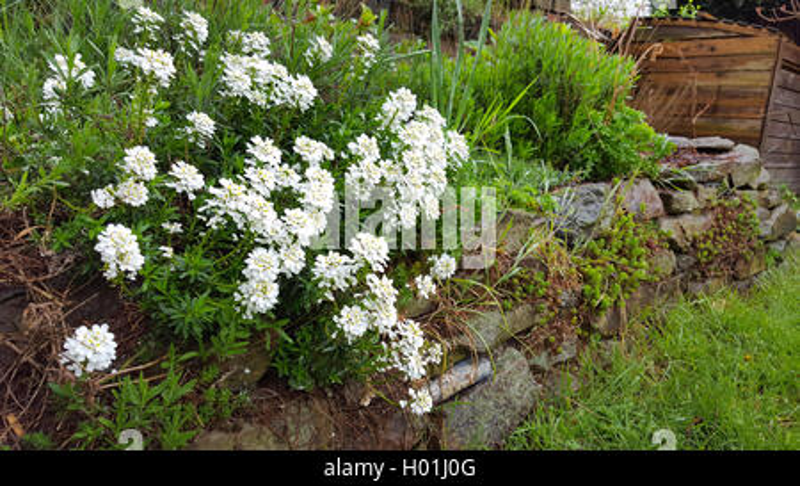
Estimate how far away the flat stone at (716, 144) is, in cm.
439.5
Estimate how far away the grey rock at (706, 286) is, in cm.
354.1
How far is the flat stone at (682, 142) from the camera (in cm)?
437.1
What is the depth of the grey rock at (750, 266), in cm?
395.7
